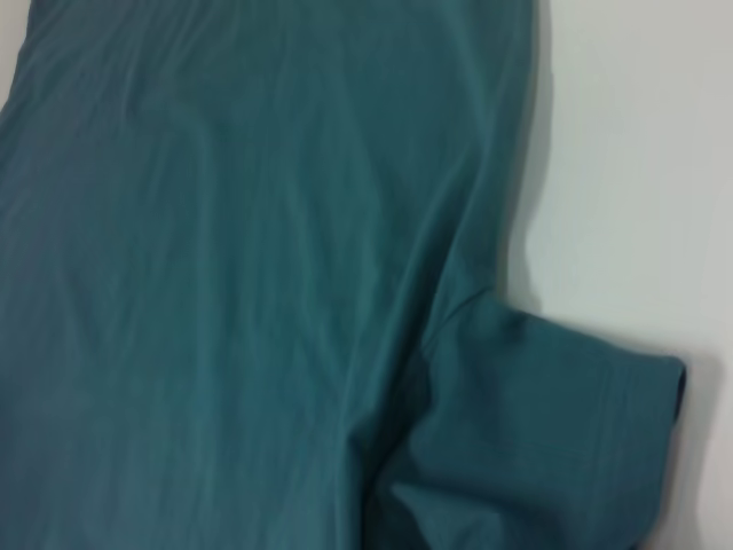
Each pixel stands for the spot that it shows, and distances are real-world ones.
Measure how far point (664, 256) and point (335, 251) are from each other.

~147 millimetres.

distance camera point (30, 236)

~520 millimetres.

How far does point (664, 256) lie from the point of view of this shot?

~235 millimetres.

Do you think point (519, 31) or point (663, 295) is closer to the camera?

Point (663, 295).

Tell which is farther away: point (378, 453) or point (335, 251).

Point (335, 251).

Work out how far point (694, 143) is from the camera's viewpoint.

~245 millimetres.

I want to know how far point (694, 143) is from point (30, 236).

~459 millimetres.

